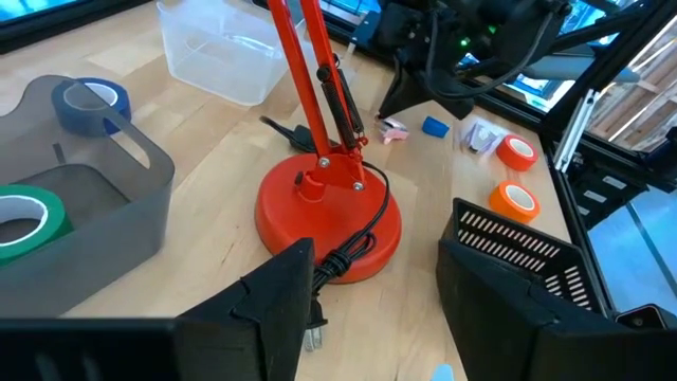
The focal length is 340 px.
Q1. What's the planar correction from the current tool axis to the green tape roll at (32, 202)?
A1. Left: 0.227 m, then down: 0.031 m.

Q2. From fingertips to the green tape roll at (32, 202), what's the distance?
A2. 0.260 m.

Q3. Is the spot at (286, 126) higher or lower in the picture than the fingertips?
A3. Higher.

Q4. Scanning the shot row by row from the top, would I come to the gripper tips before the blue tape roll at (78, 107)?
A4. No.

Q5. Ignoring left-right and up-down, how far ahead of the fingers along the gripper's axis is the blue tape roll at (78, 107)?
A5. 0.166 m.

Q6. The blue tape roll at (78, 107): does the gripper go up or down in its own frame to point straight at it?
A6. Up.

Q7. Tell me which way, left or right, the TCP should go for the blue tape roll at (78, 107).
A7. Left.

